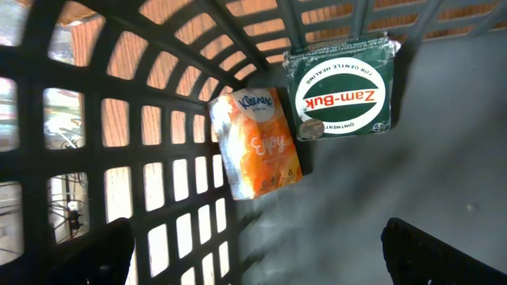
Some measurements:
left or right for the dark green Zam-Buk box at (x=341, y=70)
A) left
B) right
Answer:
B
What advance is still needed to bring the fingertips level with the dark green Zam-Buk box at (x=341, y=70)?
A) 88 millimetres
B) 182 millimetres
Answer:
A
